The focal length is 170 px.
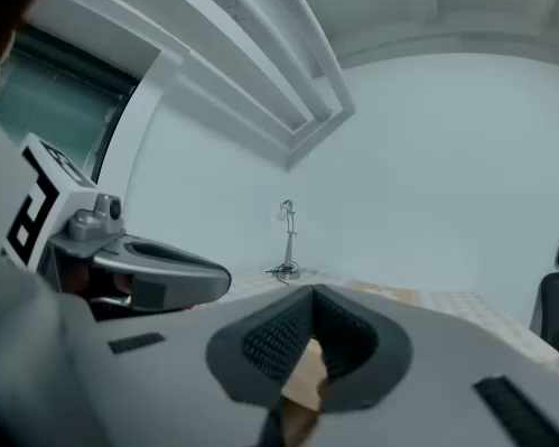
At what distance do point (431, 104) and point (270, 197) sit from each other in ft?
4.07

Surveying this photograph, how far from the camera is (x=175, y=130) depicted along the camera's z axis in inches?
26.95

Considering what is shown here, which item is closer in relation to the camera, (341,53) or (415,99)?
(415,99)

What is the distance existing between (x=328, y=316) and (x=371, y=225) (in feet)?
2.92

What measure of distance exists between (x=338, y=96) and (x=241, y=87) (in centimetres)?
65.1

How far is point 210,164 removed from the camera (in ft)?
2.74

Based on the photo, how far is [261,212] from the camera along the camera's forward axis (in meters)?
1.11

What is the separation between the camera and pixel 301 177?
3.834 feet

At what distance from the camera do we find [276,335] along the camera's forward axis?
0.07 m

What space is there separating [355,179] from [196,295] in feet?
3.28

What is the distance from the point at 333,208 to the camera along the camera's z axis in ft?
3.27

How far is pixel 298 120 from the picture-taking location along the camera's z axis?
1.22 metres

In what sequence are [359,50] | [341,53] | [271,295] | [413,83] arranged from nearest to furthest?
[271,295] → [413,83] → [359,50] → [341,53]

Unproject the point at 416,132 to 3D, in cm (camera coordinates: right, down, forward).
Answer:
(78.0, -51.7, 68.6)

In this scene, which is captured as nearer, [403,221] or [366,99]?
[403,221]

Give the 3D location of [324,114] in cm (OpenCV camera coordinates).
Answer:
(30.9, -80.1, 105.3)

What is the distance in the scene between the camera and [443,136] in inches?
22.98

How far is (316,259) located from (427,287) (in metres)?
0.65

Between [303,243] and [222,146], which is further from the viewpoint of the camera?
[303,243]

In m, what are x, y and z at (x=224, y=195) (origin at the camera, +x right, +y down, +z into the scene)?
(-0.302, -0.147, 0.912)

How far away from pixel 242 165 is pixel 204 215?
37.2cm

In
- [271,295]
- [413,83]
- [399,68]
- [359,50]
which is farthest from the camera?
[359,50]

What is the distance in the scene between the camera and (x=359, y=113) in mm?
925
